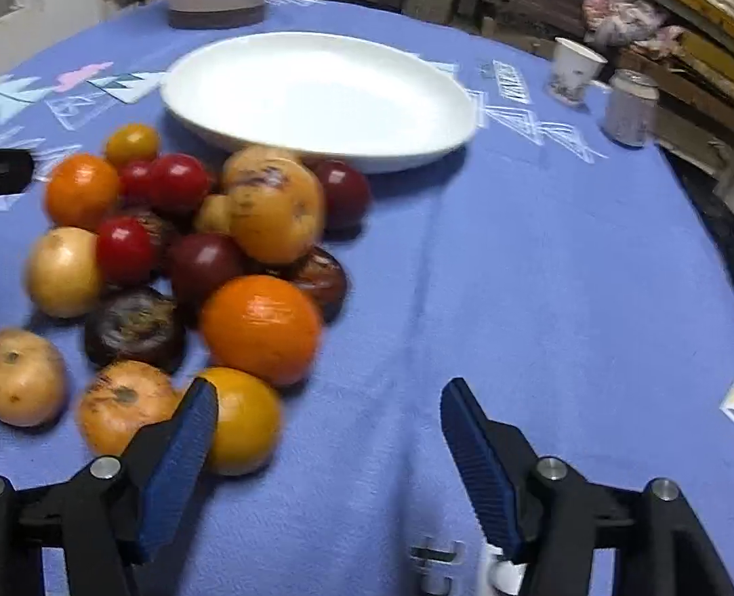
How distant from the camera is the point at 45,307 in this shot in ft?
0.494

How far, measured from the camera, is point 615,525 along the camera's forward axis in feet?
0.197

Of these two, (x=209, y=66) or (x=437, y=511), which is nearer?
(x=437, y=511)

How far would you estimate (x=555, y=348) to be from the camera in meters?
0.208

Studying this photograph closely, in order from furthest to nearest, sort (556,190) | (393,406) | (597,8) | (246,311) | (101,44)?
(597,8) → (101,44) → (556,190) → (393,406) → (246,311)

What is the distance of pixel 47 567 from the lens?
0.094 metres

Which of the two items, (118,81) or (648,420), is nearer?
(648,420)

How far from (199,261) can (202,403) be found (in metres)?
0.081

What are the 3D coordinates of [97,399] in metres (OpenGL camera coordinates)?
(-0.093, -0.037, -0.120)

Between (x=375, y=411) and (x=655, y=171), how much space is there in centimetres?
47.7

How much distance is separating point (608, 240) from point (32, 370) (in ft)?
1.207

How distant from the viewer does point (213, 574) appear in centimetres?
11.3

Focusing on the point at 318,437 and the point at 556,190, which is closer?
the point at 318,437

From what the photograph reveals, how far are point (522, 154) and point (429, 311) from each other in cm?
22.3

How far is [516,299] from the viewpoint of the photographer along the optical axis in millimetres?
227

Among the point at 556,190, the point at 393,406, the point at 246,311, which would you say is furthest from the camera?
the point at 556,190

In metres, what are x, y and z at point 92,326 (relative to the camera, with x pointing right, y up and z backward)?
(-0.114, -0.013, -0.147)

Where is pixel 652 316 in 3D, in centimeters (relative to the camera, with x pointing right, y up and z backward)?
(19.9, -1.5, -24.0)

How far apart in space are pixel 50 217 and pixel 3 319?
0.063 m

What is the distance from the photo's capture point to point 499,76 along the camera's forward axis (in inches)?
19.69

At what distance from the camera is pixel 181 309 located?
0.169 metres

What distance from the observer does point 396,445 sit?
161 millimetres

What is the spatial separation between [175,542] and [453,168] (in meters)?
0.296
